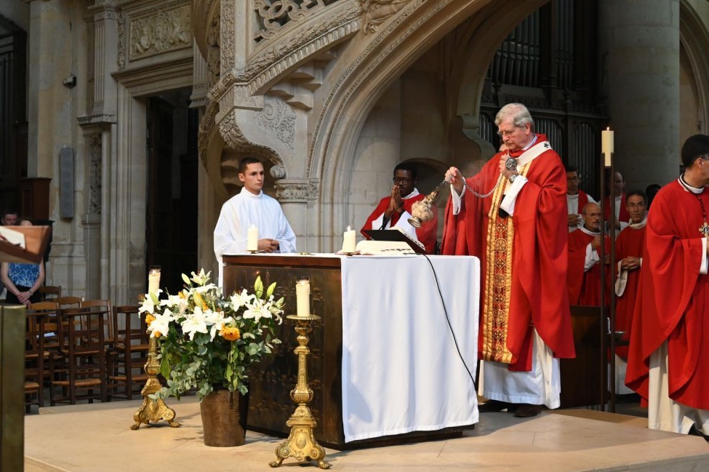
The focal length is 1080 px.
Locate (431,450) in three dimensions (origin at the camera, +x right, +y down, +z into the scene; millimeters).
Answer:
(349, 971, 4902)

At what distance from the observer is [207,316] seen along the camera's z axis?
15.6 ft

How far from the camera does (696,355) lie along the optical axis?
19.1 ft

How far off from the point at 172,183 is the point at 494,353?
1111 cm

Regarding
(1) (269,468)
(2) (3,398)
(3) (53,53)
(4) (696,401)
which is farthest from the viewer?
(3) (53,53)

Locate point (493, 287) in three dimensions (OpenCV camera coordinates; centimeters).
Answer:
(77, 29, 601)

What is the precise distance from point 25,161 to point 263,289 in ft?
39.1

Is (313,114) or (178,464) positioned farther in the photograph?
(313,114)

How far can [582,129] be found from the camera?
43.7 ft

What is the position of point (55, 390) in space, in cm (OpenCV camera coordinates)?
(-275, 142, 1004)

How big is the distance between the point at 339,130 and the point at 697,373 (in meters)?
3.93

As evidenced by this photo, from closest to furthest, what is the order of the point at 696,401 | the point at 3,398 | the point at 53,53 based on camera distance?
1. the point at 3,398
2. the point at 696,401
3. the point at 53,53

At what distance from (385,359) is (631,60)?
856 centimetres

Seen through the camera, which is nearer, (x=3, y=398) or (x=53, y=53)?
(x=3, y=398)

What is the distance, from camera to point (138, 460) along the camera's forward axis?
475cm

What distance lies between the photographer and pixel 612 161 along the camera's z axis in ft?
21.2

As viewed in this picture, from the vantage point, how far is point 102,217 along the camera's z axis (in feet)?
47.4

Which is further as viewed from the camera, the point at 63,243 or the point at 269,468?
the point at 63,243

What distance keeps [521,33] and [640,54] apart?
1.45 metres

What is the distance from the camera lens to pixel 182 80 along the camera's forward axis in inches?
521

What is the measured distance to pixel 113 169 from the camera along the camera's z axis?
14327 millimetres

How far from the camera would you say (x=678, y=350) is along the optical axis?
232 inches

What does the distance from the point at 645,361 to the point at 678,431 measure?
0.43m
